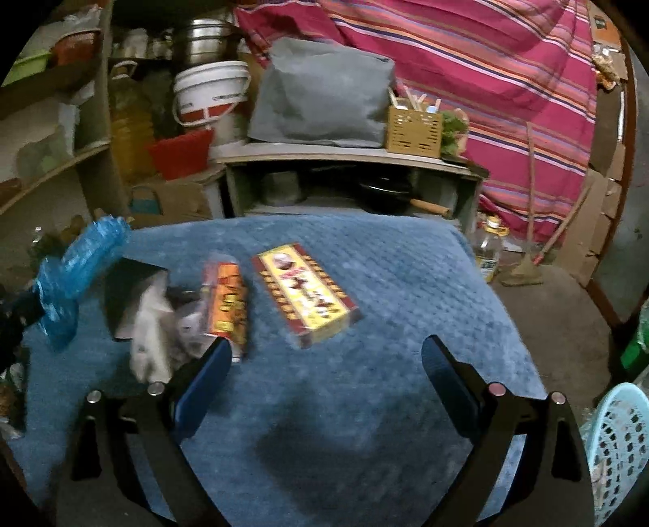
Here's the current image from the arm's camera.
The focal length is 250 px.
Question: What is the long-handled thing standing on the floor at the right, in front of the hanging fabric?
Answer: A broom

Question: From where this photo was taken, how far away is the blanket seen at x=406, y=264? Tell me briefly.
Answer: About 28.2 cm.

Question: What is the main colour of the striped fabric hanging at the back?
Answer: The striped fabric is mainly pink.

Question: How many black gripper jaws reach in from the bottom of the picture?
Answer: There are two black gripper jaws.

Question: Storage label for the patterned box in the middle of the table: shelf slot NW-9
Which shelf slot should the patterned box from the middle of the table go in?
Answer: Shelf slot NW-9

